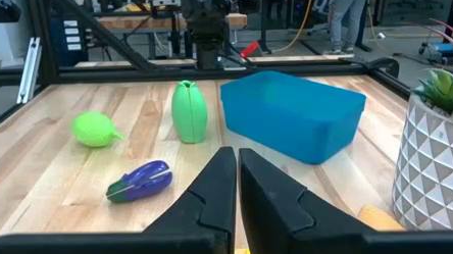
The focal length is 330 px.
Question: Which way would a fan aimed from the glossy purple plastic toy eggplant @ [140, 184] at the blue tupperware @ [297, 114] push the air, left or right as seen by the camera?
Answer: Right.

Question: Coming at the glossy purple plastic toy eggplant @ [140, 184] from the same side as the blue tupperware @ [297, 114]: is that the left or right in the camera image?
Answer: Right.

